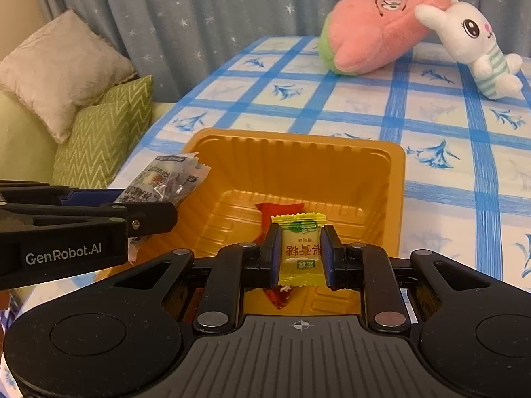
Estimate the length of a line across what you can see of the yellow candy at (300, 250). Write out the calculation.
Actual size ≈ 3.5 cm
Endpoints: (299, 213), (301, 287)
Size in pixels = √((301 - 299)² + (287 - 213)²) = 74 px
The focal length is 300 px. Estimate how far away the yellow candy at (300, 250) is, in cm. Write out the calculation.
Depth = focal length · actual size / size in pixels = 300 · 3.5 / 74 = 14.2 cm
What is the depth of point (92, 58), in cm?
84.7
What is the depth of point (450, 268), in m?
0.077
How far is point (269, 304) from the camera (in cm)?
23.2
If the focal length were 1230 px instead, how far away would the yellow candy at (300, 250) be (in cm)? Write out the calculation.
Depth = focal length · actual size / size in pixels = 1230 · 3.5 / 74 = 58.2 cm
